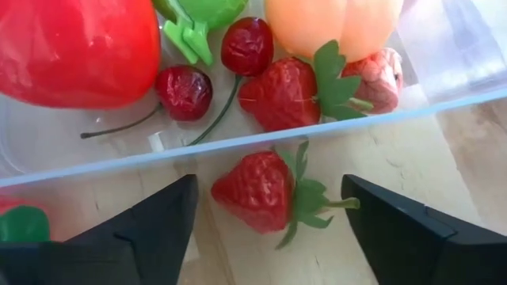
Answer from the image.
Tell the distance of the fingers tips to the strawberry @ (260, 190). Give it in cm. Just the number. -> 1.6
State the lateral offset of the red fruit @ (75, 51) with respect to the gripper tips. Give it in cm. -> 6.0 to the left
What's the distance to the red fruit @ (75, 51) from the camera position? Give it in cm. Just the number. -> 7.2
